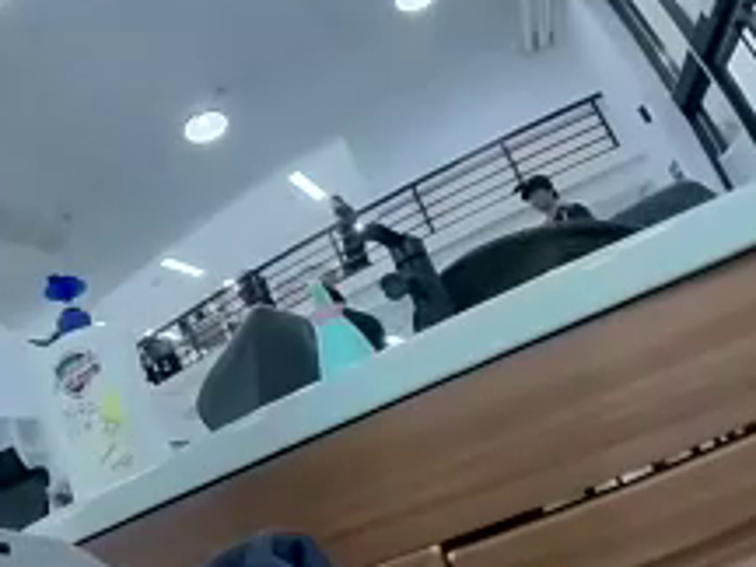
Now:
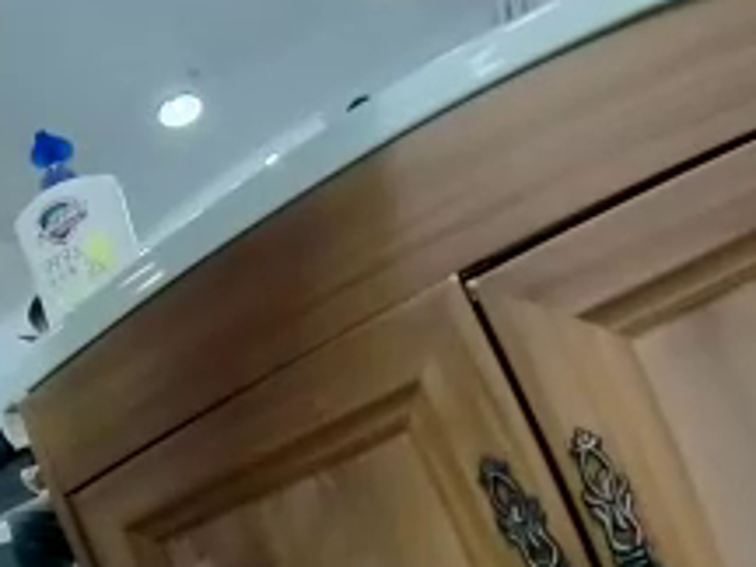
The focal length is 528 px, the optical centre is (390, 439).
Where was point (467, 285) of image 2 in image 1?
[447, 556]
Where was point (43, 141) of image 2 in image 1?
[57, 277]
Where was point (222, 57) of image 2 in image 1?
[249, 78]
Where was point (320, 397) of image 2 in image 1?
out of view
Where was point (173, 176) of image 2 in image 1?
[195, 191]
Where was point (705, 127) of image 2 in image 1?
[695, 422]
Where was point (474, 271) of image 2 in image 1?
[455, 543]
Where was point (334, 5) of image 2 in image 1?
[362, 30]
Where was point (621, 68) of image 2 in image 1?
[621, 352]
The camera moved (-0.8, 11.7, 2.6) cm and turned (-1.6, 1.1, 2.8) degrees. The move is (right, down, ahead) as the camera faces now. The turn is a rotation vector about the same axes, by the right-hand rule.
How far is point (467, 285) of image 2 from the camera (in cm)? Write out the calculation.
In image 1: (447, 556)
Lens distortion: small
With the camera's turn undone = (447, 556) rotated by (1.6, -1.1, -2.8) degrees = (442, 538)
Shift in y = 538 - 285 = 253 px
Pixels from centre = 538 - 439 = 99 px
Depth = (focal length * move down - pixels from centre * move ahead) / shift = (528 * 11.7 - 99 * 2.6) / 253 = (6177.6 - 257.4) / 253 = 5920.2 / 253 = 23.4 cm
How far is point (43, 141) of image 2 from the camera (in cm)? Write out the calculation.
In image 1: (57, 277)
Lens distortion: too large to triangulate
Depth: about 37.0 cm
